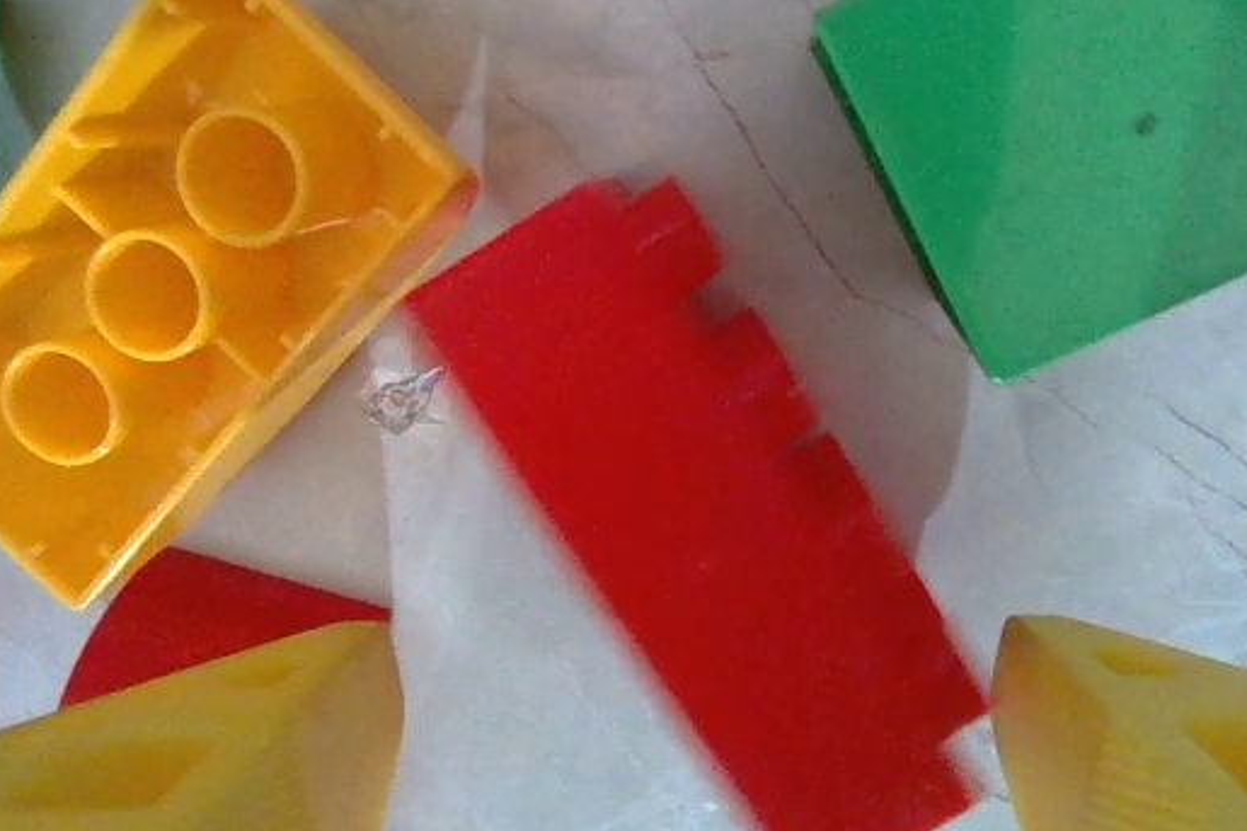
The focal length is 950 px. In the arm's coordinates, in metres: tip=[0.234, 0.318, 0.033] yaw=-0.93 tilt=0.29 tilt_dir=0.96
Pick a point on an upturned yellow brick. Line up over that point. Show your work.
Upturned yellow brick: pixel (170, 354)
Going straight down, the gripper lands at: (694, 669)
Error right in the picture ≈ -0.050 m
Error up in the picture ≈ 0.032 m
Picture right, in the arm's axes = (cos(yaw), sin(yaw)) = (cos(-0.93), sin(-0.93)) = (0.598, -0.802)
Picture up, in the arm's axes = (-sin(yaw), cos(yaw)) = (0.802, 0.598)
Move = error right · picture right + error up · picture up = -0.050 · (0.598, -0.802) + 0.032 · (0.802, 0.598) = (-0.004, 0.059) m
Target = tip + move = (0.234, 0.318) + (-0.004, 0.059) = (0.230, 0.377) m
Distance to move = √((-0.004)² + 0.059²) = 0.059 m
Lined up before moving (within 0.02 m)? 0.059 ≥ 0.02, so no
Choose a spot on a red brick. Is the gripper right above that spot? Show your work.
Red brick: pixel (700, 514)
Going straight down, the gripper lands at: (694, 669)
Error right in the picture ≈ 0.002 m
Error up in the picture ≈ 0.020 m
Picture right, in the arm's axes = (cos(yaw), sin(yaw)) = (cos(-0.93), sin(-0.93)) = (0.598, -0.802)
Picture up, in the arm's axes = (-sin(yaw), cos(yaw)) = (0.802, 0.598)
Move = error right · picture right + error up · picture up = 0.002 · (0.598, -0.802) + 0.020 · (0.802, 0.598) = (0.017, 0.010) m
Target = tip + move = (0.234, 0.318) + (0.017, 0.010) = (0.251, 0.328) m
Distance to move = √(0.017² + 0.010²) = 0.01972 m
Lined up (within 0.02 m)? 0.01972 < 0.02, so yes
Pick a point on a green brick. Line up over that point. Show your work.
Green brick: pixel (1148, 42)
Going straight down, the gripper lands at: (694, 669)
Error right in the picture ≈ 0.034 m
Error up in the picture ≈ 0.057 m
Picture right, in the arm's axes = (cos(yaw), sin(yaw)) = (cos(-0.93), sin(-0.93)) = (0.598, -0.802)
Picture up, in the arm's axes = (-sin(yaw), cos(yaw)) = (0.802, 0.598)
Move = error right · picture right + error up · picture up = 0.034 · (0.598, -0.802) + 0.057 · (0.802, 0.598) = (0.066, 0.007) m
Target = tip + move = (0.234, 0.318) + (0.066, 0.007) = (0.300, 0.325) m
Distance to move = √(0.066² + 0.007²) = 0.066 m
Lined up before moving (within 0.02 m)? 0.066 ≥ 0.02, so no
